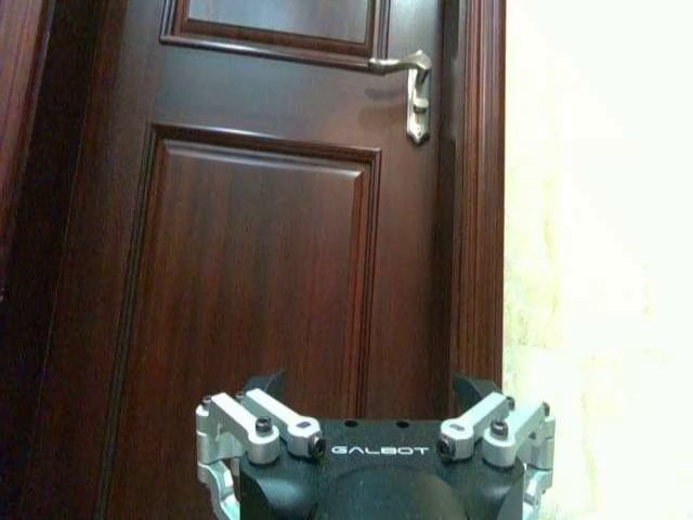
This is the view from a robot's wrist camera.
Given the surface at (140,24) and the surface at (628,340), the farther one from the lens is the surface at (140,24).
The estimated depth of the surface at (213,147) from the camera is 0.680 m.
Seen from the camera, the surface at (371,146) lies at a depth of 0.696 m.
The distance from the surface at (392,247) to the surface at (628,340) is 0.402 m.
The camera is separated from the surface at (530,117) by 0.616 m.
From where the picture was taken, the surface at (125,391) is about 0.619 m away.
